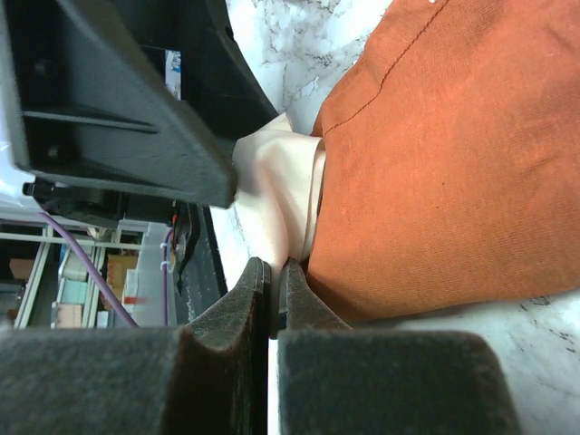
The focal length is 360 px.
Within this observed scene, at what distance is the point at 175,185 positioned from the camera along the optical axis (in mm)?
122

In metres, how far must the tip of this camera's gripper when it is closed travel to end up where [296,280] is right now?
0.04

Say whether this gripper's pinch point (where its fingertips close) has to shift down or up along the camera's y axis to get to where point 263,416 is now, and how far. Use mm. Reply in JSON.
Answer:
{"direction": "down", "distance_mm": 23}

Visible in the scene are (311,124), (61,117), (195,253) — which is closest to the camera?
(61,117)

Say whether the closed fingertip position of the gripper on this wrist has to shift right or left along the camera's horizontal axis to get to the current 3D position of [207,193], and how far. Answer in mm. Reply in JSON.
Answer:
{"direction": "left", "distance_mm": 23}

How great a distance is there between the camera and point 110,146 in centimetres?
12.4

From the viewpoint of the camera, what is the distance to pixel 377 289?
0.341 ft

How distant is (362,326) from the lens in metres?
0.12

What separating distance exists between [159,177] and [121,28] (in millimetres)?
50

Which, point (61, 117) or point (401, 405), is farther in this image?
point (61, 117)

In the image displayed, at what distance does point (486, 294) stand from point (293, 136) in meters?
0.09

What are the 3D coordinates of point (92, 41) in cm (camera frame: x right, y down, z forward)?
(-6.2, -5.6, 10.9)

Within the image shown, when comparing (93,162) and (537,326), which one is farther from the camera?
(93,162)

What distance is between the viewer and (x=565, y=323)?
0.07 meters

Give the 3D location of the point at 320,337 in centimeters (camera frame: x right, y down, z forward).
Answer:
(0.2, 1.1, 3.2)

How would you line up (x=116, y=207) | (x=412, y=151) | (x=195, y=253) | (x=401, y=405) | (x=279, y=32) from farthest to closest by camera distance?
(x=116, y=207), (x=195, y=253), (x=279, y=32), (x=412, y=151), (x=401, y=405)

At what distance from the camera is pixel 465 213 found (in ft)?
0.26

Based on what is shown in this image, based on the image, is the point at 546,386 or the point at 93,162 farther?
the point at 93,162

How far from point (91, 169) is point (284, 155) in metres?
0.07

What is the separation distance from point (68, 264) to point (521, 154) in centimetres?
296.6

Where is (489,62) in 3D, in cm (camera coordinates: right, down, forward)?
(4.6, -3.6, 8.1)

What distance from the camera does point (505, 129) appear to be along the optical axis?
0.07 meters

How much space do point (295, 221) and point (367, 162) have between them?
3.8 centimetres

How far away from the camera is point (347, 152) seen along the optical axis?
0.13 m

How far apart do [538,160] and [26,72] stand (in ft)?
0.50

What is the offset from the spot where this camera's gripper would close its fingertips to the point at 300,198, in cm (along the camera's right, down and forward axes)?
(0.9, -2.8, -1.1)

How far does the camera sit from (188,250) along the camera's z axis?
0.34m
